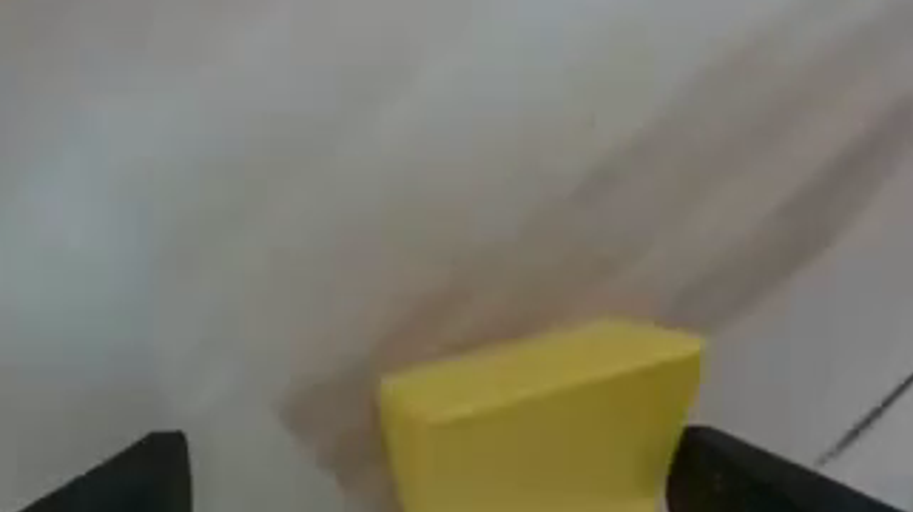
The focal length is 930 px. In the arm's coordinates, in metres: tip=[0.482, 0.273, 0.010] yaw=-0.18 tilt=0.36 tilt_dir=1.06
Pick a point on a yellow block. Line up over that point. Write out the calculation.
Yellow block: pixel (536, 428)
Going straight down, the gripper lands at: (430, 474)
Gap right in the picture ≈ 0.008 m
Gap up in the picture ≈ 0.008 m
Picture right, in the arm's axes = (cos(yaw), sin(yaw)) = (cos(-0.18), sin(-0.18)) = (0.984, -0.179)
Picture up, in the arm's axes = (-sin(yaw), cos(yaw)) = (0.179, 0.984)
Move = gap right × picture right + gap up × picture up = 0.008 × (0.984, -0.179) + 0.008 × (0.179, 0.984) = (0.009, 0.006) m
Target = tip + move = (0.482, 0.273) + (0.009, 0.006) = (0.491, 0.279) m
Distance to move = √(0.009² + 0.006²) = 0.011 m
Lined up before moving (within 0.02 m)? 0.011 < 0.02, so yes
